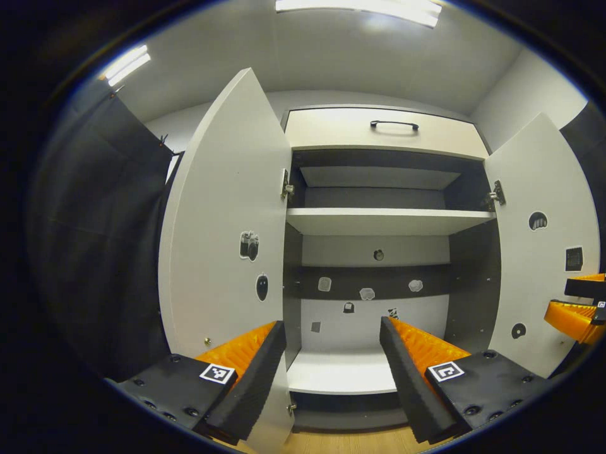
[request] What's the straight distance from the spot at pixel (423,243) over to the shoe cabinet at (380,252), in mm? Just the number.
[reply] 115
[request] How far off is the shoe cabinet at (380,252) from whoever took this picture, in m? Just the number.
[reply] 0.47
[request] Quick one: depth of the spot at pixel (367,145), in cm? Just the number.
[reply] 32
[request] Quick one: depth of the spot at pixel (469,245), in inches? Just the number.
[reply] 13
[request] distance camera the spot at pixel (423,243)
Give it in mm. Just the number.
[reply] 437
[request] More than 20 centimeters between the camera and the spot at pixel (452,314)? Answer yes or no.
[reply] yes
